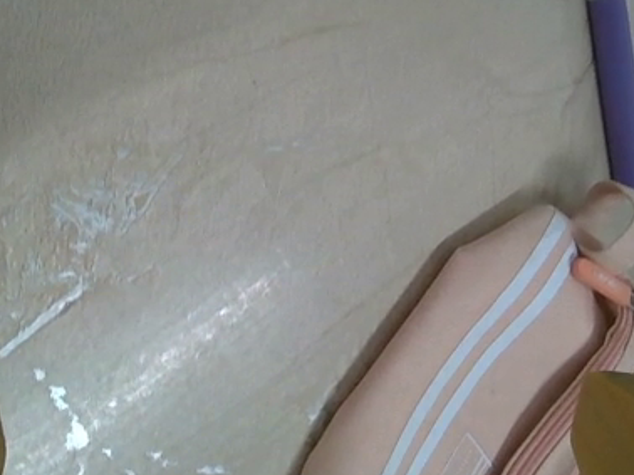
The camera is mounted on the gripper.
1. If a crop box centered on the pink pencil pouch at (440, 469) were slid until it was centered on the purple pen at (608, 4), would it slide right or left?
Right.
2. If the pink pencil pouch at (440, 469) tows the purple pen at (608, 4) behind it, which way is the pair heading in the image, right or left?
Left.
